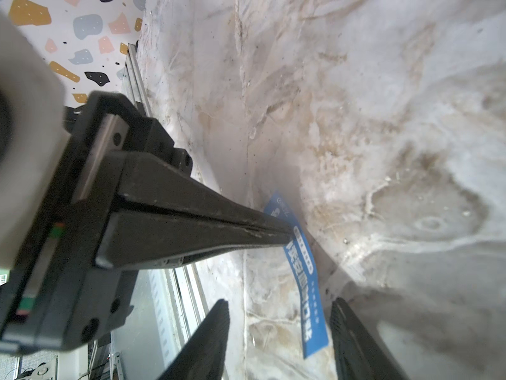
Measured from the fingertips, the blue label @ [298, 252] is 2.8 centimetres away.
